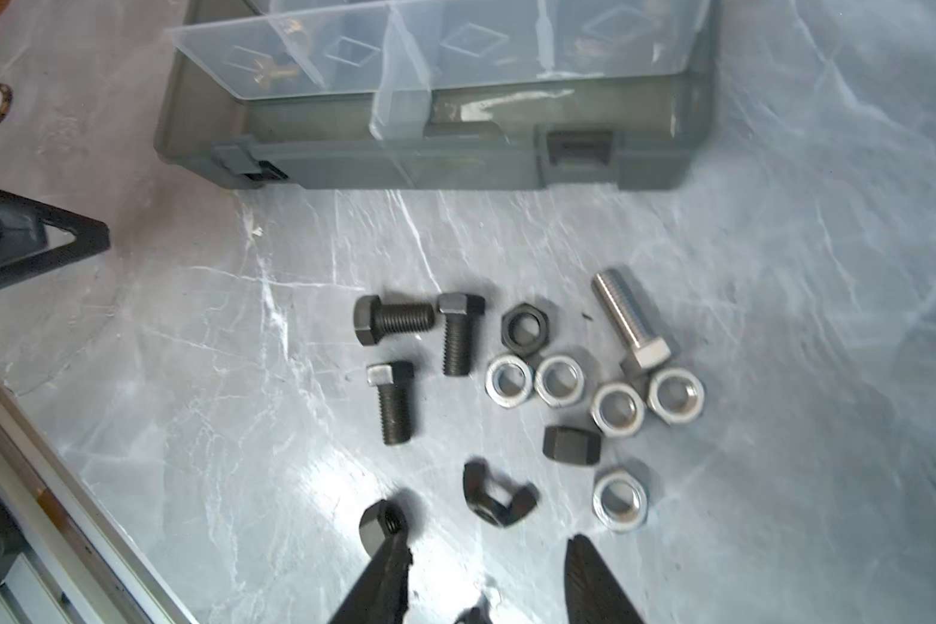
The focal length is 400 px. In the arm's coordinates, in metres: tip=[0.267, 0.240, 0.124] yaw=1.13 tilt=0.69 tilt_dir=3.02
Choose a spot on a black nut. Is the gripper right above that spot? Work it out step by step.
Black nut: at (571, 445)
Spot straight below the gripper: (536, 476)
Offset right in the picture ≈ 0.019 m
Offset up in the picture ≈ 0.016 m
Picture right, in the arm's axes = (cos(yaw), sin(yaw)) = (cos(1.13), sin(1.13)) = (0.427, 0.904)
Picture up, in the arm's axes = (-sin(yaw), cos(yaw)) = (-0.904, 0.427)
Move = offset right * picture right + offset up * picture up = 0.019 * (0.427, 0.904) + 0.016 * (-0.904, 0.427) = (-0.006, 0.024) m
New position = tip + move = (0.267, 0.240) + (-0.006, 0.024) = (0.261, 0.264) m
Distance to move = sqrt((-0.006)^2 + 0.024^2) = 0.025 m
Lined up (within 0.02 m)? 0.025 >= 0.02, so no
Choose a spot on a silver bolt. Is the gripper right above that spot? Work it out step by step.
Silver bolt: at (647, 350)
Spot straight below the gripper: (536, 476)
Offset right in the picture ≈ 0.053 m
Offset up in the picture ≈ 0.054 m
Picture right, in the arm's axes = (cos(yaw), sin(yaw)) = (cos(1.13), sin(1.13)) = (0.427, 0.904)
Picture up, in the arm's axes = (-sin(yaw), cos(yaw)) = (-0.904, 0.427)
Move = offset right * picture right + offset up * picture up = 0.053 * (0.427, 0.904) + 0.054 * (-0.904, 0.427) = (-0.026, 0.071) m
New position = tip + move = (0.267, 0.240) + (-0.026, 0.071) = (0.241, 0.311) m
Distance to move = sqrt((-0.026)^2 + 0.071^2) = 0.076 m
Lined up (within 0.02 m)? 0.076 >= 0.02, so no
